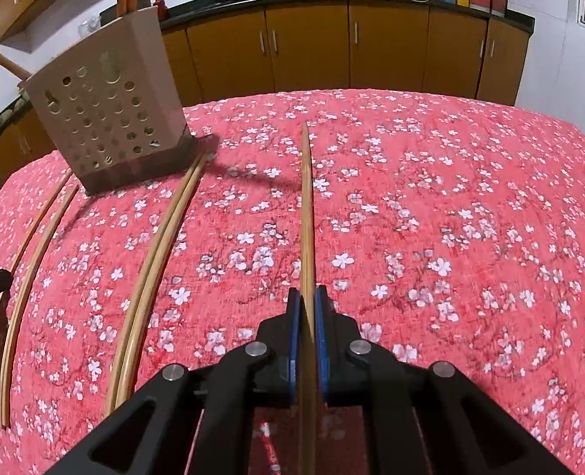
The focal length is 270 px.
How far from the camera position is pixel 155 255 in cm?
15.2

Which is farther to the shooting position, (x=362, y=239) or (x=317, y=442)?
(x=362, y=239)

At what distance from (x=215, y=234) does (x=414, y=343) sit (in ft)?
0.415

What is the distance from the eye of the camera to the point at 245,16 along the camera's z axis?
86.1 cm

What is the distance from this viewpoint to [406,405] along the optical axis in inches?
1.95

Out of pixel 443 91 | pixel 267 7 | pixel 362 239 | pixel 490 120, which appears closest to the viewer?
pixel 362 239

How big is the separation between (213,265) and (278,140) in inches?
5.01

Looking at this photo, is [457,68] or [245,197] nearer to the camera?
[245,197]

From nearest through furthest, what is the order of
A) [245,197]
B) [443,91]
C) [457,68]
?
[245,197] < [457,68] < [443,91]

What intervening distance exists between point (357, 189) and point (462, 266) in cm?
8.4

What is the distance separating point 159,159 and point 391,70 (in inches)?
51.02

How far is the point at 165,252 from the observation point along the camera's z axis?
153 millimetres

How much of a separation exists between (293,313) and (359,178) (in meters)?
0.121

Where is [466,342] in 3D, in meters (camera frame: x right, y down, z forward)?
(0.082, 0.051, 0.101)

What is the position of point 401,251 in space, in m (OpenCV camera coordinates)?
(0.059, 0.008, 0.139)

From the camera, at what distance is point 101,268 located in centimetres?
15.4

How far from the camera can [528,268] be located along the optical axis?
11.7 cm

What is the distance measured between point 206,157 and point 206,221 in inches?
3.04

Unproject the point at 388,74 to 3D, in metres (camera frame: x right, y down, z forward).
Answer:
(0.465, -0.804, 1.092)

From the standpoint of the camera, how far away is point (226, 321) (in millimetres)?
125

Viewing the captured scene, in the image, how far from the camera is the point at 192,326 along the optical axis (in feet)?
0.407

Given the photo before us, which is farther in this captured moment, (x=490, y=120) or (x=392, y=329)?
(x=490, y=120)

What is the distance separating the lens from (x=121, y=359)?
11.0 cm
